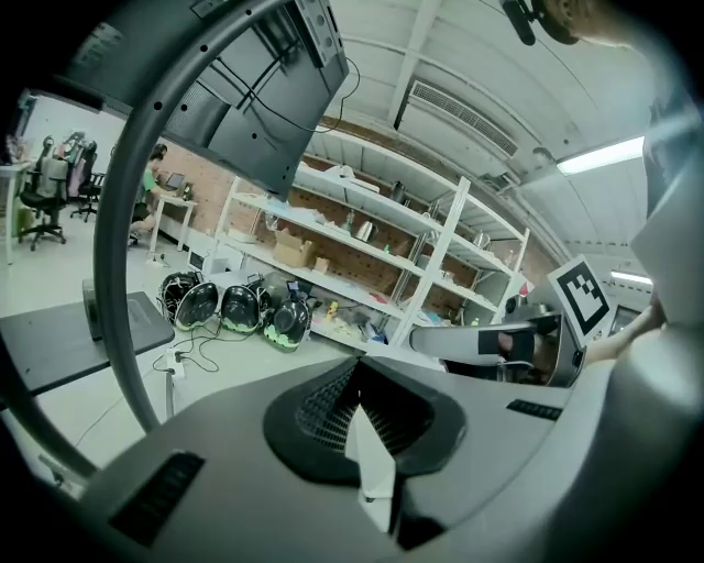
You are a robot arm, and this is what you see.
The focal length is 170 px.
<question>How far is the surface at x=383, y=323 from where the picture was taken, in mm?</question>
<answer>roughly 2123 mm</answer>
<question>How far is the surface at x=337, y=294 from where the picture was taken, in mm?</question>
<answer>roughly 2113 mm</answer>
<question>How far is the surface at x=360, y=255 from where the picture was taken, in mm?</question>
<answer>roughly 2076 mm</answer>
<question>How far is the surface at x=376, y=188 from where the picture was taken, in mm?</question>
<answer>roughly 1307 mm</answer>
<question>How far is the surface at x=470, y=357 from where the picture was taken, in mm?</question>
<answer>roughly 115 mm</answer>
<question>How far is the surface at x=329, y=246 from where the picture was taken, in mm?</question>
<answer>roughly 2044 mm</answer>
